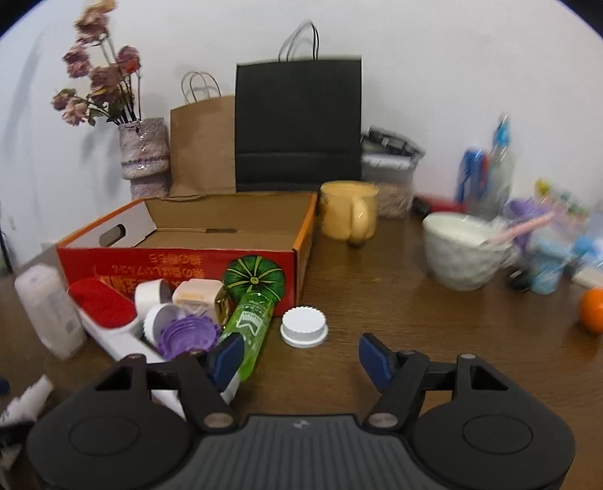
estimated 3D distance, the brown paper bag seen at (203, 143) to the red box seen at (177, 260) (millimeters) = 441
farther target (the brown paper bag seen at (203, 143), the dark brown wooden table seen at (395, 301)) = brown paper bag
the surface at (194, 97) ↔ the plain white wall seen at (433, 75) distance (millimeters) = 577
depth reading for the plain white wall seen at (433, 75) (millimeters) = 465
